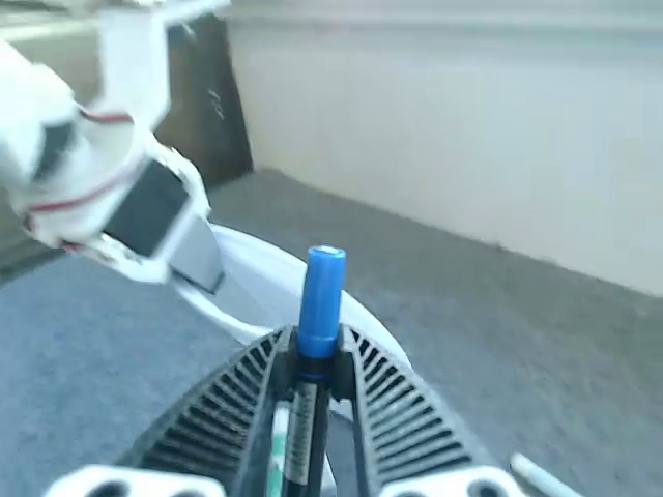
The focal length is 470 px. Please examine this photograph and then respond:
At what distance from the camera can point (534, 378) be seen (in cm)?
39.2

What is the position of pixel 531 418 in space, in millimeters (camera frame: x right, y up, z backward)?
(144, -130, -359)

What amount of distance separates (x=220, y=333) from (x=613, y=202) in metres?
0.405

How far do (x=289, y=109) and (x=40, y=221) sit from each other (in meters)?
0.570

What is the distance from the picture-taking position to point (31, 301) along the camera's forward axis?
53.7 centimetres

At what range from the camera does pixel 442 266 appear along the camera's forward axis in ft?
1.762

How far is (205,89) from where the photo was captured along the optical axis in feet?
2.448

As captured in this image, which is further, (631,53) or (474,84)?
(474,84)

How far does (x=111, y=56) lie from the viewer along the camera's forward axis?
17.3 cm

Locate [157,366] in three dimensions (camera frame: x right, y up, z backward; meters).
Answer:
(-0.173, -0.109, -0.436)

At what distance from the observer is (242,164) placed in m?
0.837

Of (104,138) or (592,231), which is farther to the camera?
(592,231)

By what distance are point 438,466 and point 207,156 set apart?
0.777 m

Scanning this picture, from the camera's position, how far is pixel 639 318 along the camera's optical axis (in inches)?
17.43

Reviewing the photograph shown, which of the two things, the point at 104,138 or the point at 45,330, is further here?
the point at 45,330

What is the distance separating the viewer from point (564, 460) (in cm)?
32.9

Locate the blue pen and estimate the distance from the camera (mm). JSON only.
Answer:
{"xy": [322, 285], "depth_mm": 121}

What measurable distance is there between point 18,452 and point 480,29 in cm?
55.0
